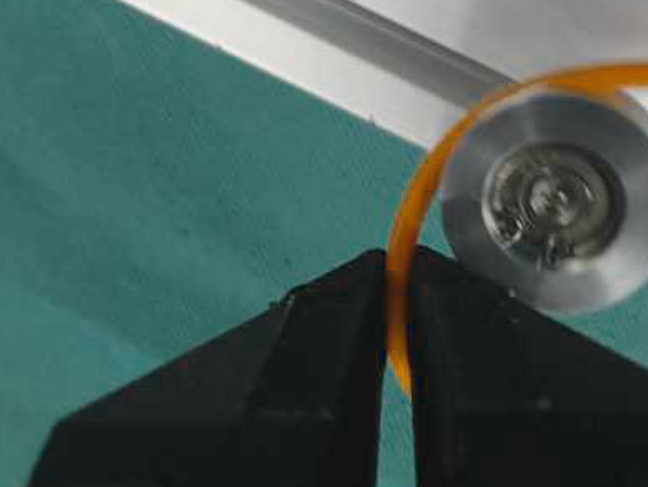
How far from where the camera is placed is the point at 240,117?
239 mm

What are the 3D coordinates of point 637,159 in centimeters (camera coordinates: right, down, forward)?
(4.4, -1.2, 14.9)

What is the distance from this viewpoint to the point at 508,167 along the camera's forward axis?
0.507ft

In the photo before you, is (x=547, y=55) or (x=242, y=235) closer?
(x=547, y=55)

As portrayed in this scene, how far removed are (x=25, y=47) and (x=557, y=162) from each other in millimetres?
144

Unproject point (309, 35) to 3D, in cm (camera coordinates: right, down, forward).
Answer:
(-0.3, -3.9, 20.2)

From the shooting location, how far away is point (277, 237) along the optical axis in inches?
9.73

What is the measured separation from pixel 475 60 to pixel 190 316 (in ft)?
0.334

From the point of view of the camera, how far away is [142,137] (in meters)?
0.249

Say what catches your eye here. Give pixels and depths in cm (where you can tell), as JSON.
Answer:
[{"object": "pulley", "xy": [560, 200], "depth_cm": 15.5}, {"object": "rubber", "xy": [405, 235]}]

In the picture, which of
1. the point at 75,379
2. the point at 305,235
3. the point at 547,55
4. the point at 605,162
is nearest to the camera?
the point at 605,162

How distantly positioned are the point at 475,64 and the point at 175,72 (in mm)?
74

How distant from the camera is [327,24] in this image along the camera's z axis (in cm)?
20.2

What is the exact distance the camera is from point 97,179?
25.7 centimetres

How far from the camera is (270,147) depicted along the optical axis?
0.239m

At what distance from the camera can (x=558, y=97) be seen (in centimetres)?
14.9

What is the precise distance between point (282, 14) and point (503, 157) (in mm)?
66

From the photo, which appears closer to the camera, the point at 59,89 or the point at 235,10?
the point at 235,10
